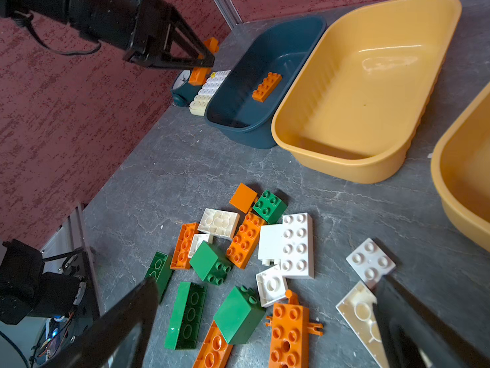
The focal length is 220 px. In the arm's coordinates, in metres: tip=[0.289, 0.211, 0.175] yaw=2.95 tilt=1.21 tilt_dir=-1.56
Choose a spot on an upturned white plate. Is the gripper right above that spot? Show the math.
Upturned white plate: pixel (356, 311)
Spot straight below the gripper: (348, 331)
Offset right in the picture ≈ 0.014 m
Offset up in the picture ≈ 0.011 m
Picture right, in the arm's axes = (cos(yaw), sin(yaw)) = (cos(2.95), sin(2.95)) = (-0.982, 0.190)
Picture up, in the arm's axes = (-sin(yaw), cos(yaw)) = (-0.190, -0.982)
Move = offset right · picture right + offset up · picture up = 0.014 · (-0.982, 0.190) + 0.011 · (-0.190, -0.982) = (-0.016, -0.008) m
New position = tip + move = (0.289, 0.211) + (-0.016, -0.008) = (0.273, 0.203) m
Distance to move = √((-0.016)² + (-0.008)²) = 0.018 m
Lined up (within 0.02 m)? 0.018 < 0.02, so yes
